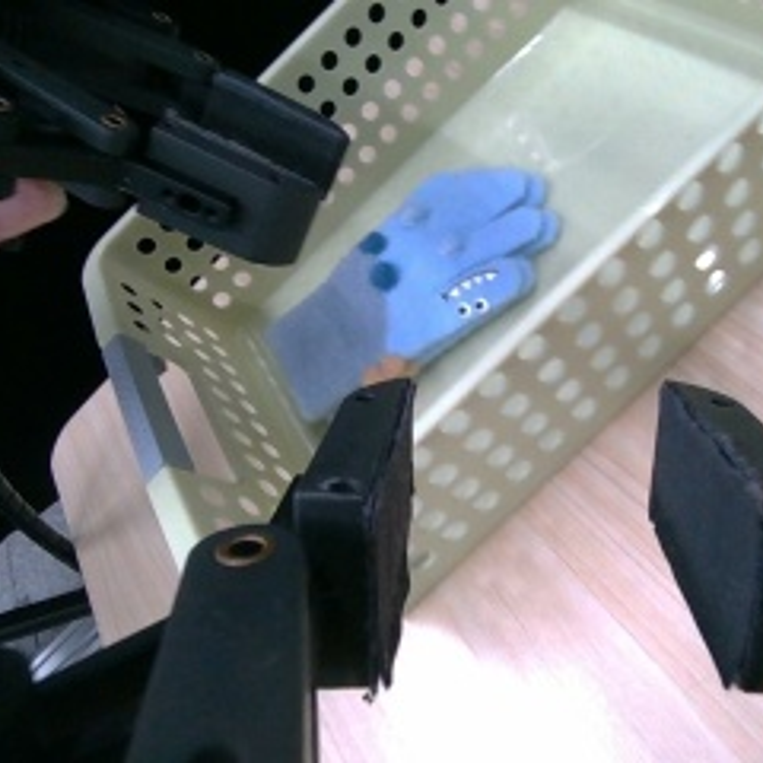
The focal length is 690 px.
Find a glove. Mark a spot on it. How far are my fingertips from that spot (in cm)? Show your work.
Where the fingertips would meet: pixel (521, 421), depth ≈ 11.2 cm
Glove: pixel (430, 287), depth ≈ 28.9 cm
Ahead = object depth - fingertip depth = 28.9 - 11.2 = 17.7 cm
Right of the fingertips ≈ -2.4 cm
Down from the fingertips ≈ -4.5 cm
Straight-line distance = √(ahead² + right² + down²) = √(17.7² + (-2.4)² + (-4.5)²) = 18.4 cm
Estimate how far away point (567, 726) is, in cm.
21.3
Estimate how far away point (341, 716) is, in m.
0.251
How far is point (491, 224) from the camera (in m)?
0.297
